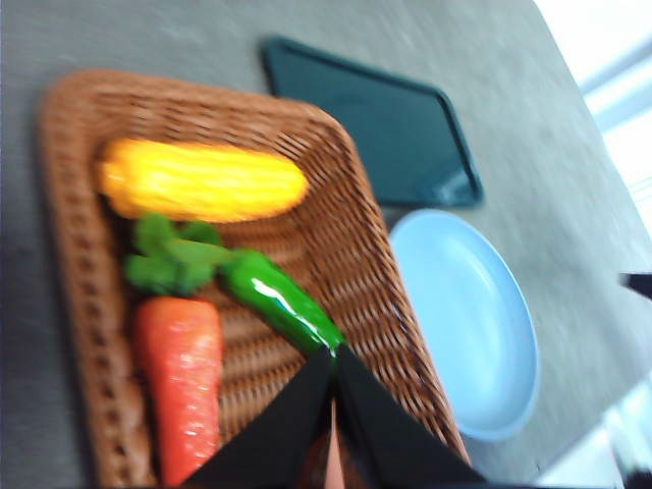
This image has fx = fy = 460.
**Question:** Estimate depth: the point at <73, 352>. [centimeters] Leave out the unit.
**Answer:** 23.9

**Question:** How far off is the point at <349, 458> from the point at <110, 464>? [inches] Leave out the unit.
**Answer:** 5.3

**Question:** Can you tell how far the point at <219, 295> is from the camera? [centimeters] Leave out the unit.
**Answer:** 28.7

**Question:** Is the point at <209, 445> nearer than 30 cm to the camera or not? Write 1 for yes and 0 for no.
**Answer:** 1

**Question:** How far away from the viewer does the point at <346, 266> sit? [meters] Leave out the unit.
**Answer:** 0.330

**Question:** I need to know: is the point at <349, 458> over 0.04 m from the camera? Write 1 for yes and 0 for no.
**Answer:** 1

